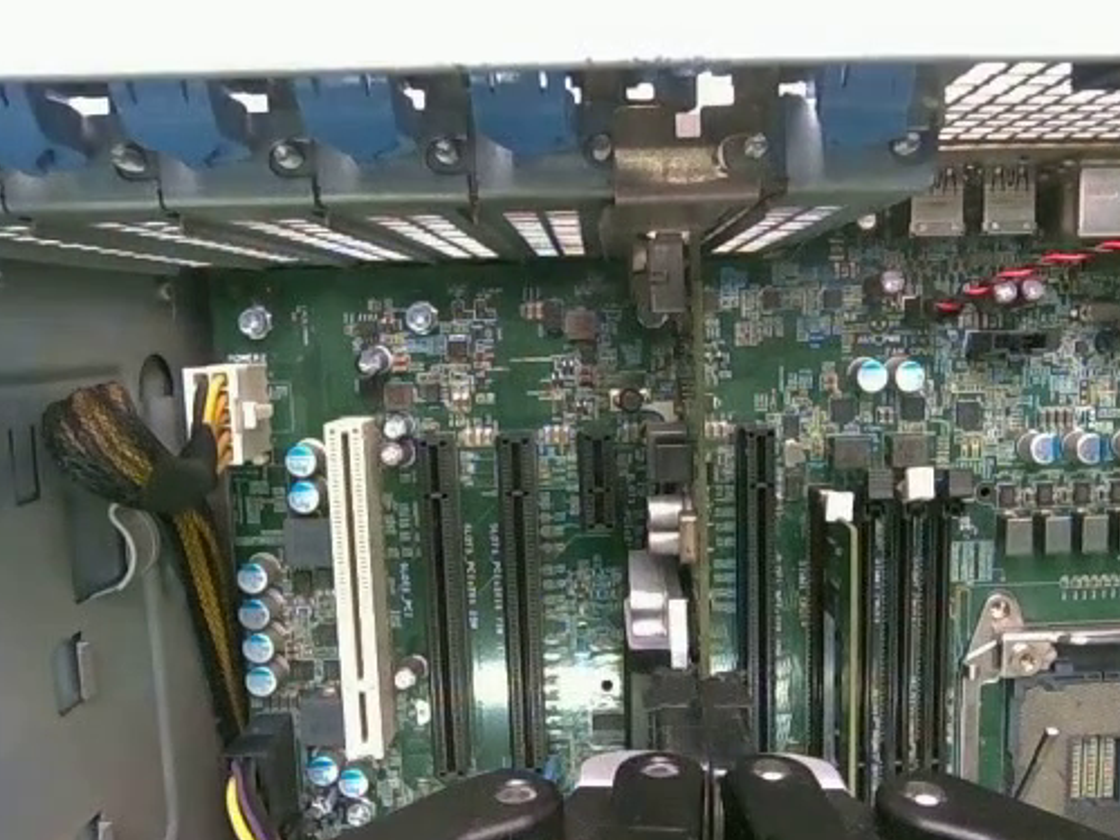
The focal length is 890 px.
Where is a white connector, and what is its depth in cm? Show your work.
Pixel: (355, 475)
Edge pixels: (351, 418), (368, 754)
Size in pixels = sqrt((368 - 351)^2 + (754 - 418)^2) = 336 px
Real size: about 8.6 cm
Distance = focal length * real size / size in pixels = 890 * 8.6 / 336 = 22.8 cm
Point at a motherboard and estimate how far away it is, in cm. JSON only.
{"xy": [972, 533], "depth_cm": 23.9}
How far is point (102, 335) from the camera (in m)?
0.188
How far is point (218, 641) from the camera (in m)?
0.225
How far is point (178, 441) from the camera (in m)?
0.216
